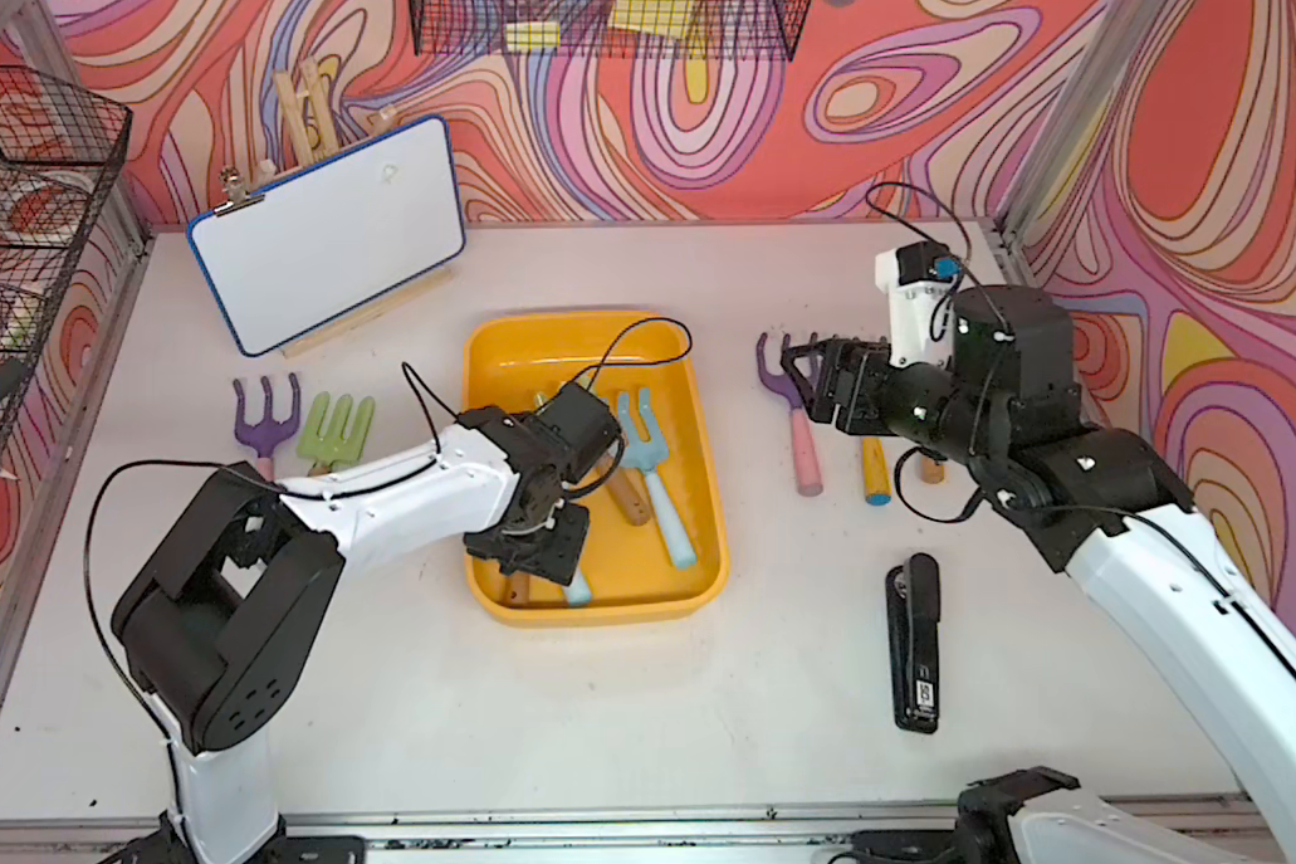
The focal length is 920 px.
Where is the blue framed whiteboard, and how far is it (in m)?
(268, 258), 0.928 m
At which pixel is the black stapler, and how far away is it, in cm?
(914, 585), 86.6 cm
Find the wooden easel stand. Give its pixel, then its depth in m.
(307, 99), 0.923 m
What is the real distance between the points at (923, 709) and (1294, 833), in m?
0.398
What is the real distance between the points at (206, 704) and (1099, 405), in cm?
105.2
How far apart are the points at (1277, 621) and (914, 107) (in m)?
0.797
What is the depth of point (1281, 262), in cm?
81.5
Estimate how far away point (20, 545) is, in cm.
99.7
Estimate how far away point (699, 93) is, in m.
1.119
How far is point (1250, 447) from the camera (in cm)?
84.1
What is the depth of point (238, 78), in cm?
109.3
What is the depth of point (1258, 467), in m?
0.841
